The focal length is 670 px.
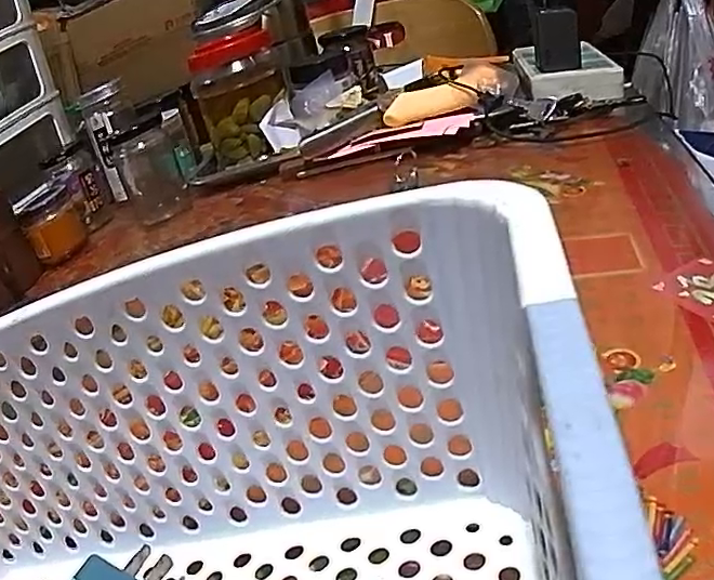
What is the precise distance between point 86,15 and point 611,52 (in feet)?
2.752

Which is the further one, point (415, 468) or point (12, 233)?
point (12, 233)

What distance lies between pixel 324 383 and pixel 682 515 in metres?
0.136

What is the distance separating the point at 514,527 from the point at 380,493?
0.050 meters

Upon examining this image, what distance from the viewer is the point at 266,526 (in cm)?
24.6

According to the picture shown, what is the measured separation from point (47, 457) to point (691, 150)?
0.495m

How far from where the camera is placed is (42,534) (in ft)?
0.876

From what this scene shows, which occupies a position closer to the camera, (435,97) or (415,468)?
(415,468)

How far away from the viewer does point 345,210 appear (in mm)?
194

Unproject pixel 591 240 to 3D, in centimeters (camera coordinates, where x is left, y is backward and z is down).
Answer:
(-14.4, -40.1, -3.5)

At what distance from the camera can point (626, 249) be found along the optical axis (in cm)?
38.1

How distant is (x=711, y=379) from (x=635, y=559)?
0.756ft

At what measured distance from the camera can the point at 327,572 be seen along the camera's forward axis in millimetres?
222

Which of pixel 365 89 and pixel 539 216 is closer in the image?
pixel 539 216

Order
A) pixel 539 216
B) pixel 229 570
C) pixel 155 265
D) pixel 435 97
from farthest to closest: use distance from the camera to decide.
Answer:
pixel 435 97 → pixel 229 570 → pixel 155 265 → pixel 539 216

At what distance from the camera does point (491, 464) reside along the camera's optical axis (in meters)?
0.217

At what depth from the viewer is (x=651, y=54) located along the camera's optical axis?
742 mm

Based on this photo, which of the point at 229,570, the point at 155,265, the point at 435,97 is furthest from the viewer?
the point at 435,97

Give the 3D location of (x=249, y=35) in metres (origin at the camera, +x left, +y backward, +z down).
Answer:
(0.123, -0.652, -0.266)

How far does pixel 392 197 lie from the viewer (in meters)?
0.193

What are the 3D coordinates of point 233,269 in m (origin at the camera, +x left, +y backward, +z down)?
(0.038, -0.204, -0.007)

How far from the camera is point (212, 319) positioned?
213 millimetres

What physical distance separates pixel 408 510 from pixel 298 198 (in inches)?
16.03
